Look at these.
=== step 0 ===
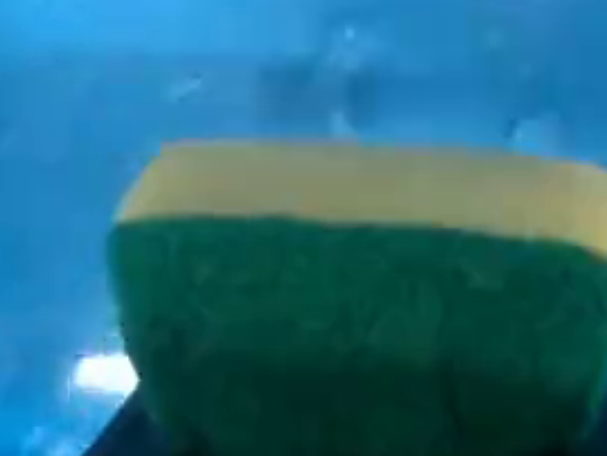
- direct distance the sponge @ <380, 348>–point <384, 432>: 1.3 centimeters.
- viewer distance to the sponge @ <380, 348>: 10.9 centimeters.
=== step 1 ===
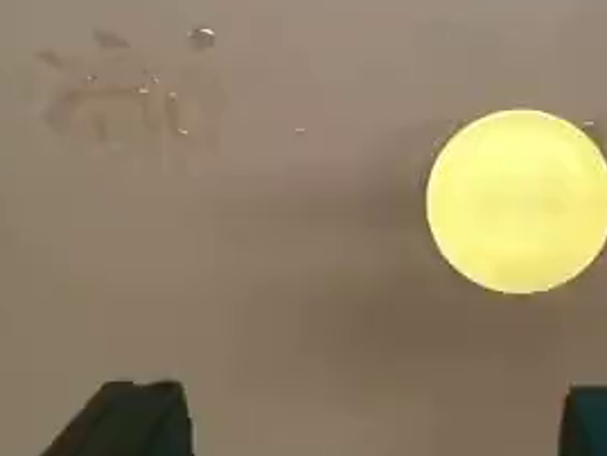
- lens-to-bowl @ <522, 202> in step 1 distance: 54.7 centimeters.
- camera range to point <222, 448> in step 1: 66.7 centimeters.
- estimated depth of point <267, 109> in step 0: 18.4 centimeters.
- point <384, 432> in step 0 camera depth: 11.6 centimeters.
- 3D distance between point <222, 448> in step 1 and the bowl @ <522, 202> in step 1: 28.7 centimeters.
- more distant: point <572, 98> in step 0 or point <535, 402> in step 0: Point <572, 98> in step 0.
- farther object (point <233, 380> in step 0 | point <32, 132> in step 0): Point <32, 132> in step 0.
